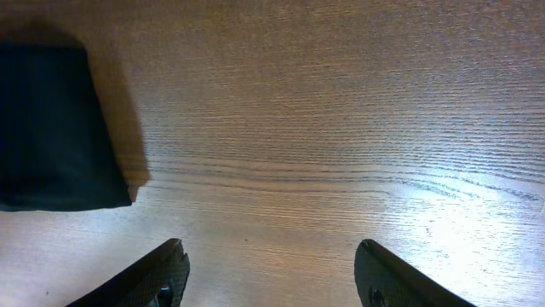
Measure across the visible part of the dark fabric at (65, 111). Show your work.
Physical size ≈ 15.1 cm
Endpoints: (65, 48), (65, 210)
Apparent size = 210 - 48 = 162 px
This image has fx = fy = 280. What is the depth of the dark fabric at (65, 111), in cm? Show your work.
Depth = focal length * physical size / apparent size = 280 * 15.1 / 162 = 26.1 cm
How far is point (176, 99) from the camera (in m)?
0.23
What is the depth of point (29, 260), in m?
0.39
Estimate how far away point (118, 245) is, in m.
0.33
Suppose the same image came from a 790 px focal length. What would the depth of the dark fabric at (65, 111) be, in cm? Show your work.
Depth = focal length * physical size / apparent size = 790 * 15.1 / 162 = 73.6 cm
